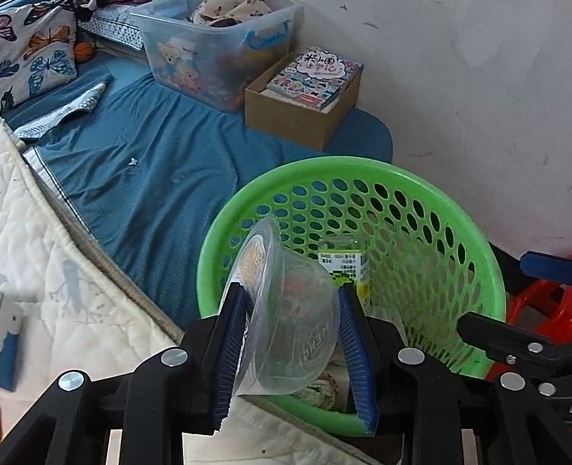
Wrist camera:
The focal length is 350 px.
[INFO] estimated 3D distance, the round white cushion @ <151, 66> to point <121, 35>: not in the image
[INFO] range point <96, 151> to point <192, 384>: 0.848 m
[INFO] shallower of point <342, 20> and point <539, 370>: point <539, 370>
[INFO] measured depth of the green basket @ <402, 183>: 0.352 m
